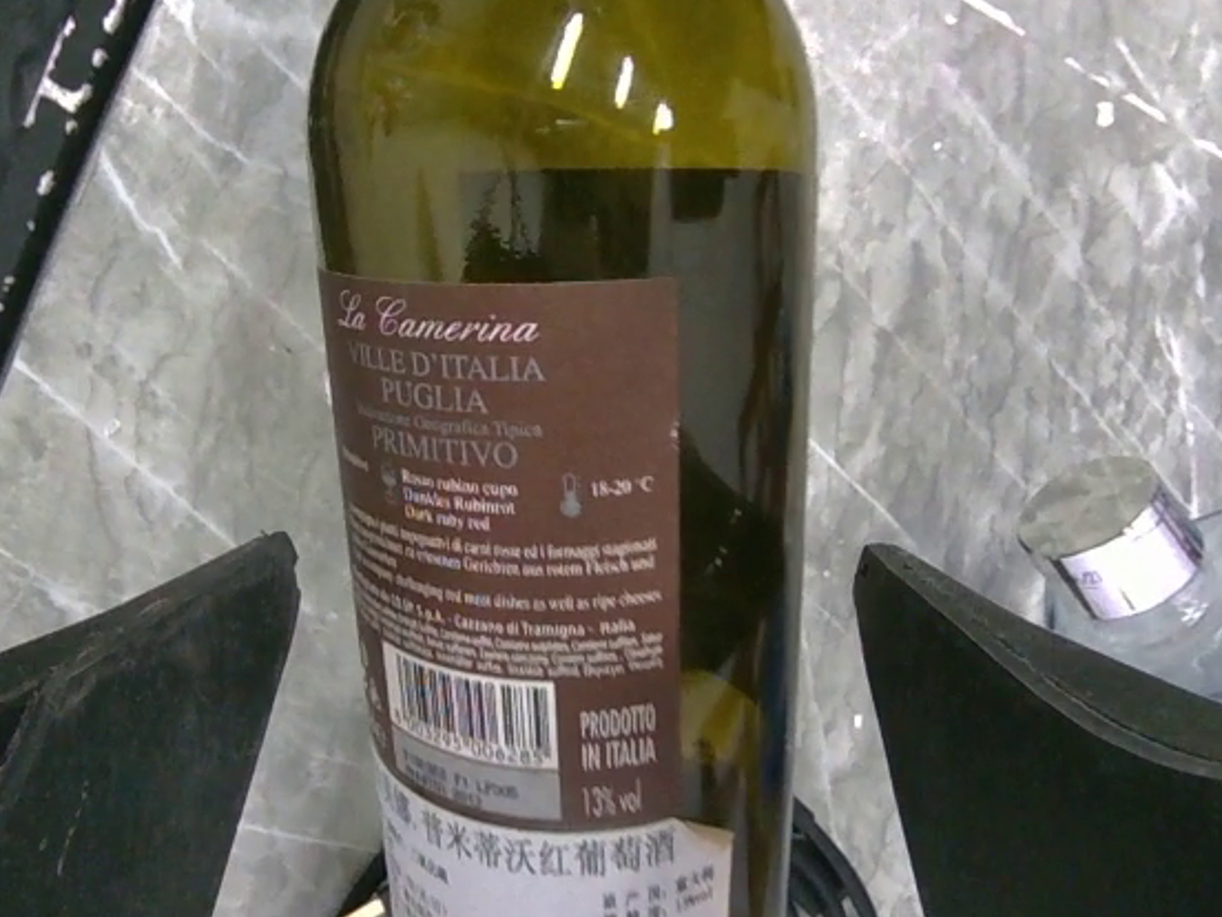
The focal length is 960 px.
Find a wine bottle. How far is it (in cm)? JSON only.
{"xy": [565, 116], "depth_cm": 11.3}
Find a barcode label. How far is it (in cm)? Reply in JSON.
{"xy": [481, 716], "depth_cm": 13.3}
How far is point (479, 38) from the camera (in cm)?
11.4
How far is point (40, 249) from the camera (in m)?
0.22
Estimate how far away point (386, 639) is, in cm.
14.0
